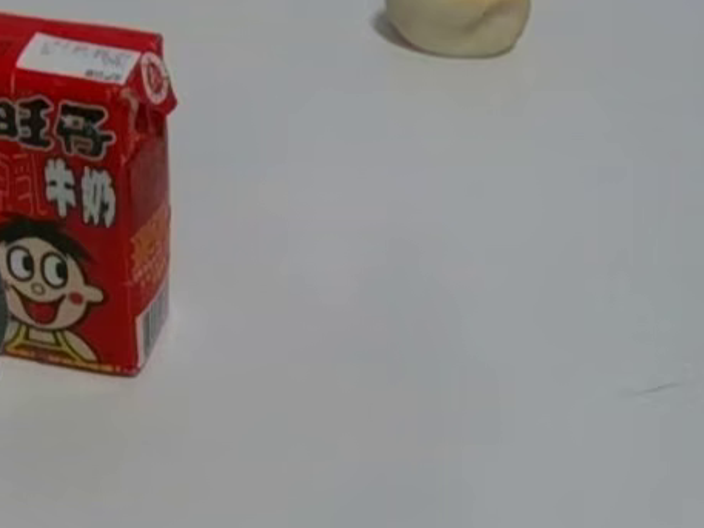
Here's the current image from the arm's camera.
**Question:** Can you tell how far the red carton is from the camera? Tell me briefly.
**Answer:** Looks like 23 centimetres.

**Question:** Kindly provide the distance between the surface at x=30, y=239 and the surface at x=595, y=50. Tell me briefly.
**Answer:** Best guess: 33 centimetres.

